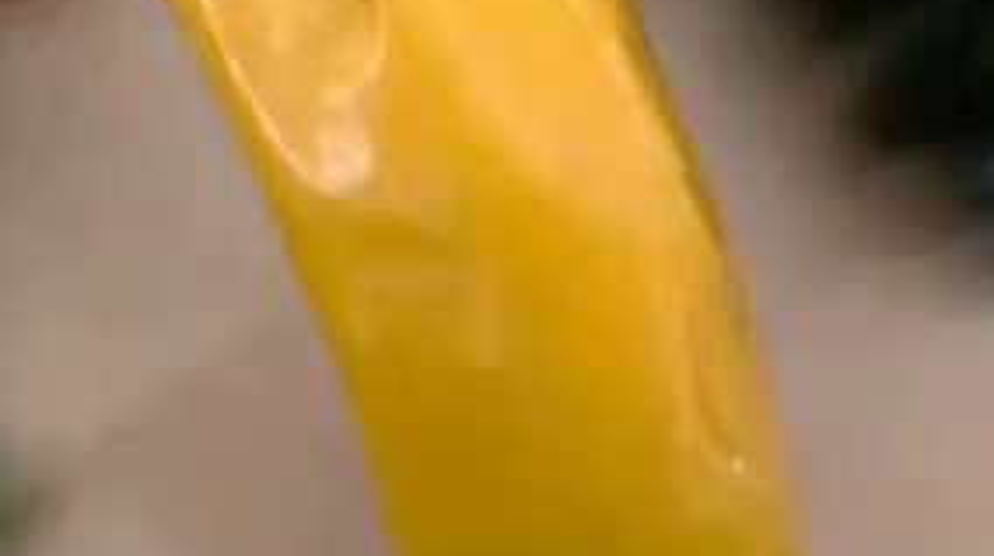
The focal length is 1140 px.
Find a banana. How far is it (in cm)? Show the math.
Position in the image: (533, 403)
Edges: (369, 455), (755, 344)
Size in the image = √((755 − 369)² + (455 − 344)²) = 402 px
Real size ≈ 2.8 cm
Distance = focal length × real size / size in the image = 1140 × 2.8 / 402 = 7.9 cm
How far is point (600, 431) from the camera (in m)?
0.07
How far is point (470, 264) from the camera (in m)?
0.07
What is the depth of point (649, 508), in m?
0.07
